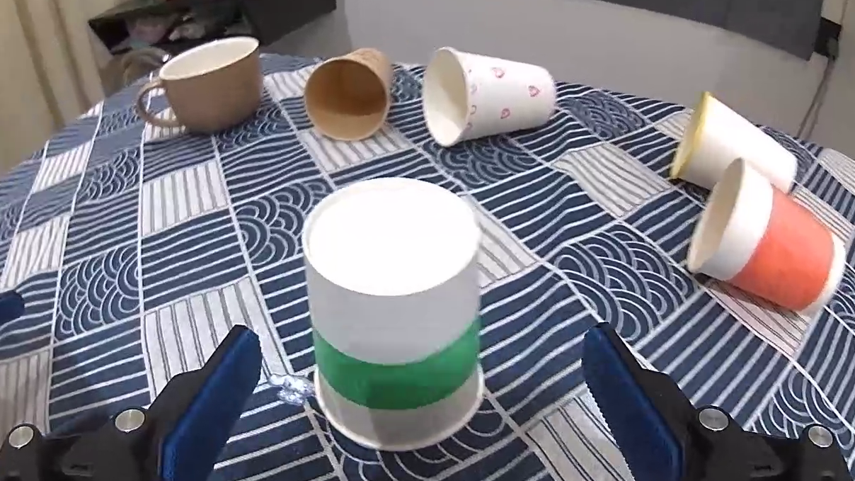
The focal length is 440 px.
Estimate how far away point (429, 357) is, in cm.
13.1
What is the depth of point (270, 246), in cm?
25.8
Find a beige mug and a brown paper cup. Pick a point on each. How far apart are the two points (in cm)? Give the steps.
Beige mug: at (214, 86), depth ≈ 33.7 cm
Brown paper cup: at (347, 90), depth ≈ 35.8 cm
Gap across the image ≈ 11.6 cm
Depth gap = 35.8 − 33.7 = 2.1 cm
Distance = √(gap across the image² + depth gap²) = √(11.6² + 2.1²) = 11.8 cm
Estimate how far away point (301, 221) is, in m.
0.275
